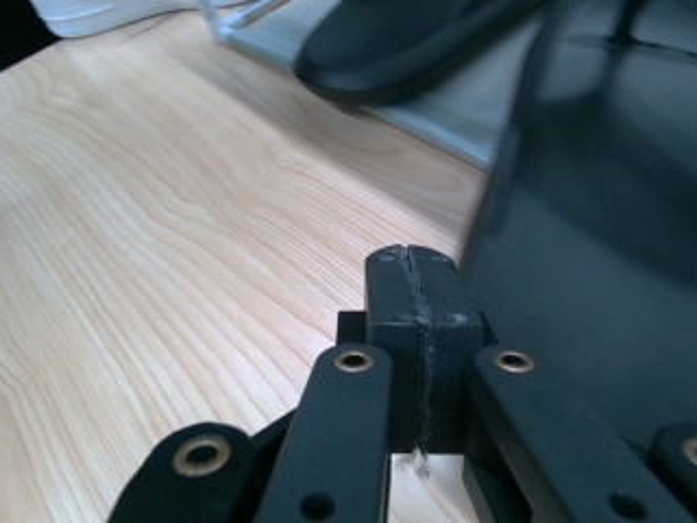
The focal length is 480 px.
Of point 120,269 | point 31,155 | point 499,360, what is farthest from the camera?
point 31,155

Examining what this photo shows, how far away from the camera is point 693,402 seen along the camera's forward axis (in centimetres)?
12.8

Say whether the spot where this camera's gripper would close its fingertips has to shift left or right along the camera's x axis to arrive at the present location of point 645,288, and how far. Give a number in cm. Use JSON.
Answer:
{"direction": "right", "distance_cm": 8.9}

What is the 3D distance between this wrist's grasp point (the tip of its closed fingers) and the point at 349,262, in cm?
10.3

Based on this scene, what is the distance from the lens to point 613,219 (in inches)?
6.94

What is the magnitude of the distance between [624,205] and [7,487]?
0.855 ft

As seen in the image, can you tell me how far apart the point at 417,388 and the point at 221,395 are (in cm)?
12.9

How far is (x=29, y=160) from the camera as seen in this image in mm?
329

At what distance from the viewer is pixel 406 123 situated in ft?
0.836

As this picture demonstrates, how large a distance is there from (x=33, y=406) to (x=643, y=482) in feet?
0.755

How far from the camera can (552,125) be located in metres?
0.206

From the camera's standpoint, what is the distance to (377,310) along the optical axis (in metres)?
0.080

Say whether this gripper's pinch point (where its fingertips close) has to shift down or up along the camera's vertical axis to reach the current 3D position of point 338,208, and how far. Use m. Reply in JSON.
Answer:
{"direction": "up", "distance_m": 0.033}

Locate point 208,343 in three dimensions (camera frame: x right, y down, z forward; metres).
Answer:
(-0.060, 0.035, 0.205)

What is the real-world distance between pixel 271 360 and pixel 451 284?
0.121 meters

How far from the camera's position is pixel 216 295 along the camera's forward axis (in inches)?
8.65

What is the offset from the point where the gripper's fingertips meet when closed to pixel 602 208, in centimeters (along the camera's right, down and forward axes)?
(8.5, -2.7, 6.8)

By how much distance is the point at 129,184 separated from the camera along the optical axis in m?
0.286

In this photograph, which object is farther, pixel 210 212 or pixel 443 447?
pixel 210 212

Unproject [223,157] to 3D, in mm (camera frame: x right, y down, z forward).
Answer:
(-74, -61, 282)

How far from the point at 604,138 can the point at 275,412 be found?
17.7 centimetres

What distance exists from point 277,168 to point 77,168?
0.141 meters

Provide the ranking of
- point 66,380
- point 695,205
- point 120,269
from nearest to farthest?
point 695,205, point 66,380, point 120,269

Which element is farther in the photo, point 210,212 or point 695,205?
point 210,212

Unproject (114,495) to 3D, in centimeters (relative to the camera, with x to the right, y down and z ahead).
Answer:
(-8.4, 8.5, 17.4)

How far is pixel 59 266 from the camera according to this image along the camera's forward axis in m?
0.255
